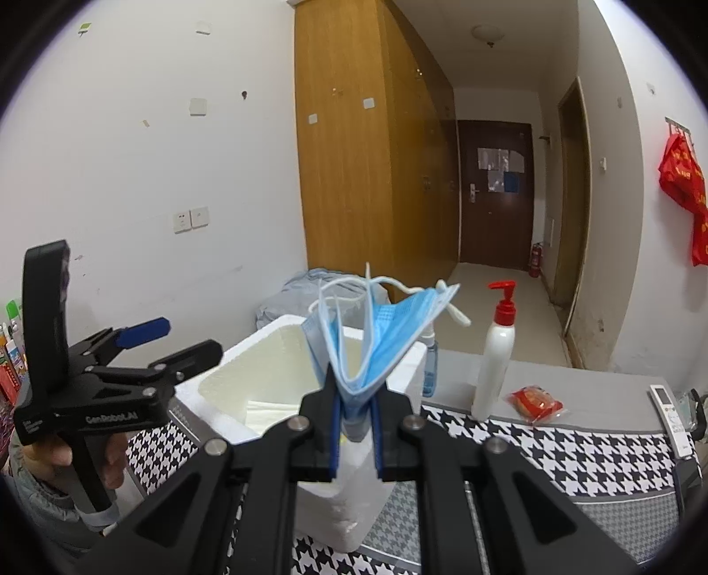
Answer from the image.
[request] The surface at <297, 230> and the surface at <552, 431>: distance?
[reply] roughly 158.5 cm
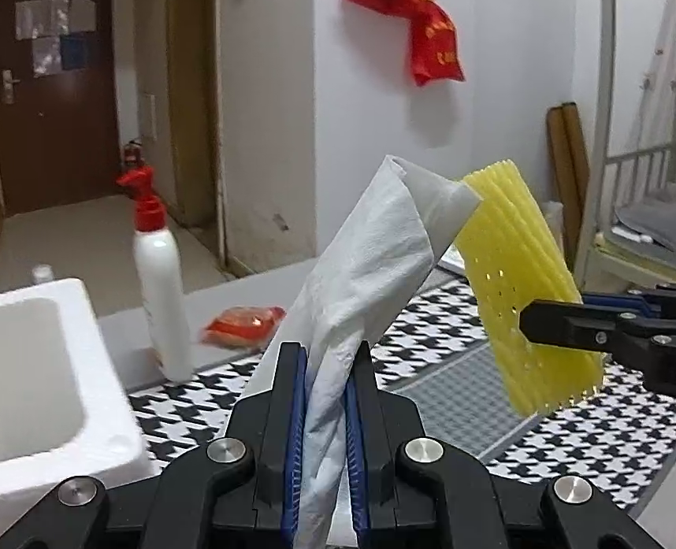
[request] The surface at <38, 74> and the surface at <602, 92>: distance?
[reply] roughly 361.5 cm
